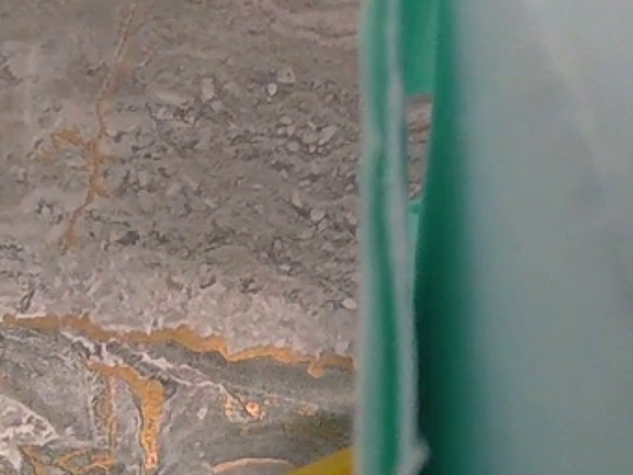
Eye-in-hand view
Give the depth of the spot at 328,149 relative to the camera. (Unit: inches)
5.3 inches or so.
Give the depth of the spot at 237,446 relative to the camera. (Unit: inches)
5.5 inches or so.
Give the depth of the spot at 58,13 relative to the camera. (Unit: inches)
4.9 inches or so.
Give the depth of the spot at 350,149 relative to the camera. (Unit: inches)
5.3 inches or so.
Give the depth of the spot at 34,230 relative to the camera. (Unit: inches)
5.1 inches or so.
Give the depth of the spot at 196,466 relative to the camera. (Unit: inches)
5.5 inches or so.
